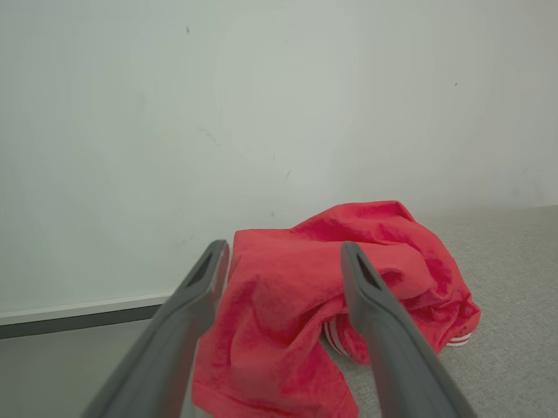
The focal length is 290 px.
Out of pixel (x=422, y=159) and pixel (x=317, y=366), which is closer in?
pixel (x=317, y=366)
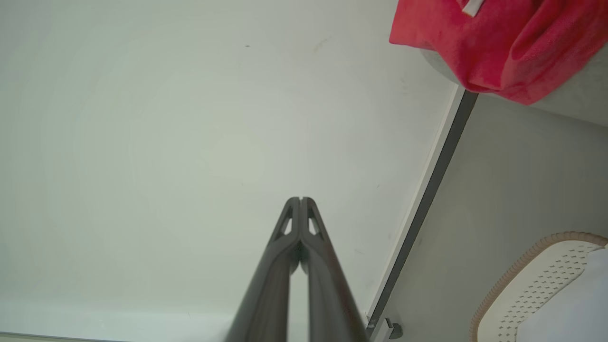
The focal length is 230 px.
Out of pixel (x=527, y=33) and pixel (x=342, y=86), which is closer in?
pixel (x=527, y=33)
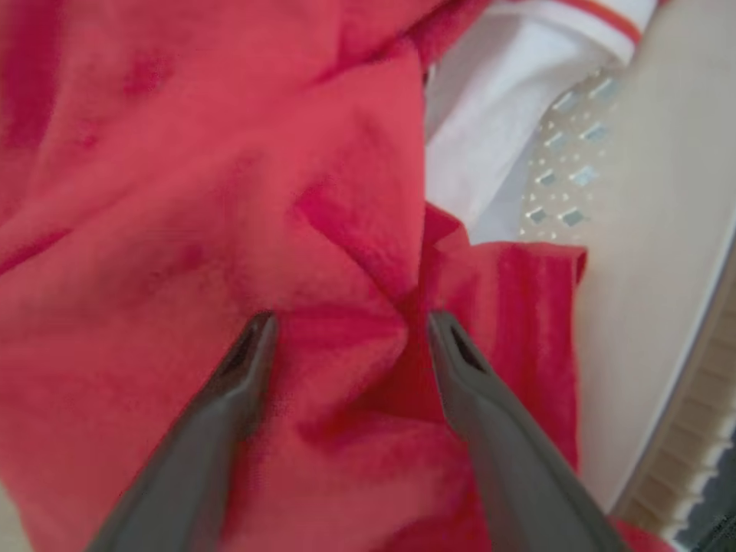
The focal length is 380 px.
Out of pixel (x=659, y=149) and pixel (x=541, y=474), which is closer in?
pixel (x=541, y=474)
